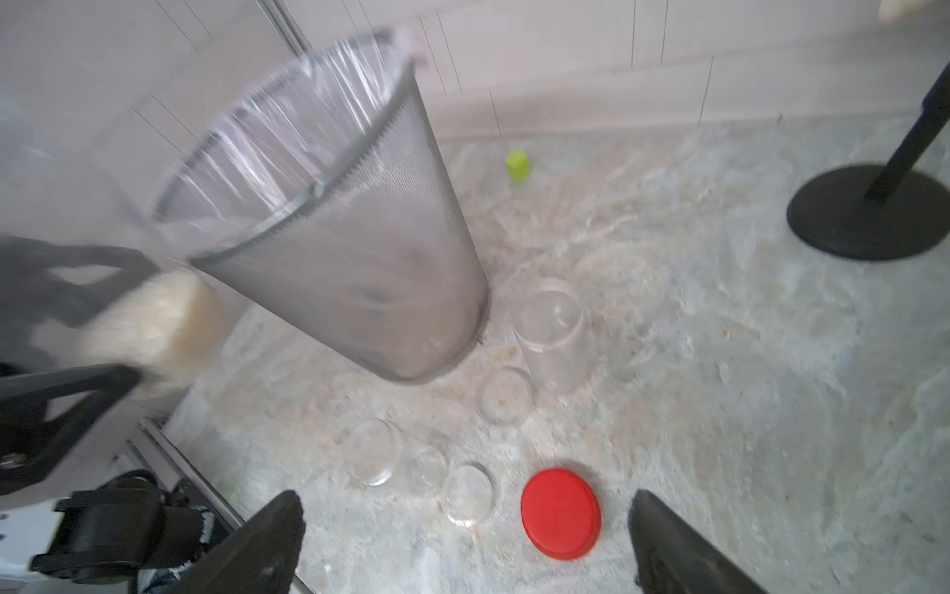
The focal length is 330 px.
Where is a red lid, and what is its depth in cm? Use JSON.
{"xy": [559, 502], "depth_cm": 30.1}
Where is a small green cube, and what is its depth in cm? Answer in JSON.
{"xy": [519, 164], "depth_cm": 54.0}
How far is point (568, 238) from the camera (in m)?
0.466
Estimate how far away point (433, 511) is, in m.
0.362
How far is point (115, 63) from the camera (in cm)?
52.3
